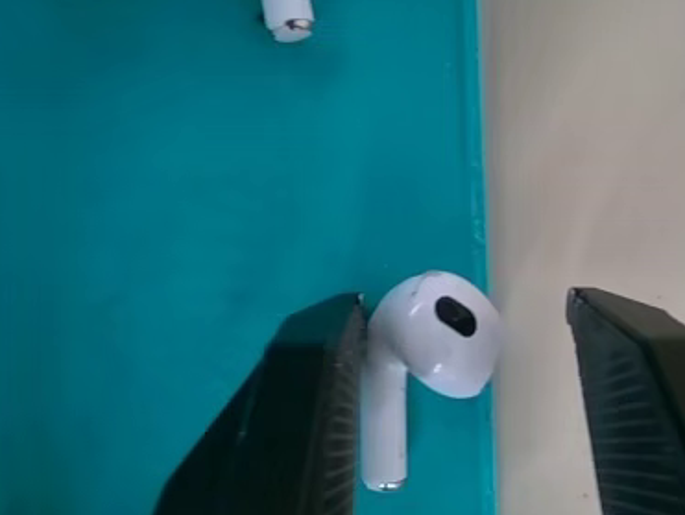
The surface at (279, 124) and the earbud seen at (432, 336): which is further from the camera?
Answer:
the surface at (279, 124)
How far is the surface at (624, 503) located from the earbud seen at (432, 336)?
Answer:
3.0cm
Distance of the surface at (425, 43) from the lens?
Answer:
10.8cm
